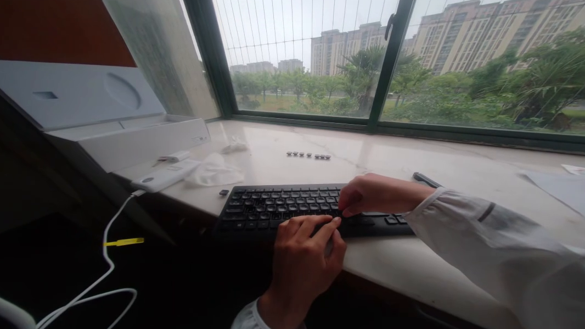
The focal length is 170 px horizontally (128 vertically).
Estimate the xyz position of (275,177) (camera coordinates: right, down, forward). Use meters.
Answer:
(-0.042, 0.045, 0.439)

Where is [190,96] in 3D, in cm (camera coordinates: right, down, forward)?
(-104.9, -92.5, 180.6)

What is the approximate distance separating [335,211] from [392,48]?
0.759 m

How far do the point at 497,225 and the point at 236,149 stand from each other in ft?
2.118

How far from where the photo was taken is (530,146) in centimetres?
57.6

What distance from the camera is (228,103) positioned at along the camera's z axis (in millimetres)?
1116

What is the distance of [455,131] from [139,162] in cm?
117.8

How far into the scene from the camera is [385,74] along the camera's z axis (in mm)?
608

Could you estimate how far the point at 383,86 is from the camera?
0.639 m

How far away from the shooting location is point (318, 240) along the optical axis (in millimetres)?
219

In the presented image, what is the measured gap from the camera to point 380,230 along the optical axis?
26.5 centimetres

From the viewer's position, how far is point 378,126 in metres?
0.771

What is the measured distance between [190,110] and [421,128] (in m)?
2.147

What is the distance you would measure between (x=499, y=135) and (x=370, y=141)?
0.463 metres

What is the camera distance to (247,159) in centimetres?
56.2

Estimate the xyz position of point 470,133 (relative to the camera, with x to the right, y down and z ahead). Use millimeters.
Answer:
(710, -160, 631)

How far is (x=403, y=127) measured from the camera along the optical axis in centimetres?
73.9

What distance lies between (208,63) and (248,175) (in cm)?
98.7
